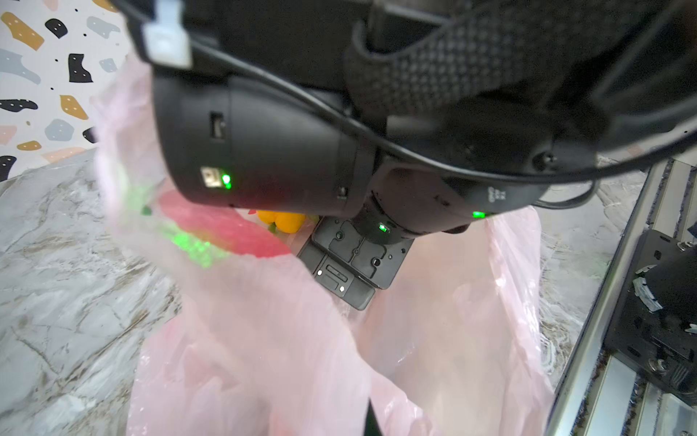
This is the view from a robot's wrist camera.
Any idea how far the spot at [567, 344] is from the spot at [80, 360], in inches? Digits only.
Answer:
19.5
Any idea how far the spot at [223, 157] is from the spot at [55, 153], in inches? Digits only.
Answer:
24.5
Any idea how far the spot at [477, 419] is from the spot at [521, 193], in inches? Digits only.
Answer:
8.8
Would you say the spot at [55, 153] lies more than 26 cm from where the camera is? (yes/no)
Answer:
yes
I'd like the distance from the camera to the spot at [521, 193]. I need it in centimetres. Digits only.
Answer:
8.0
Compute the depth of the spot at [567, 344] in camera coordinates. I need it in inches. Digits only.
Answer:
10.0
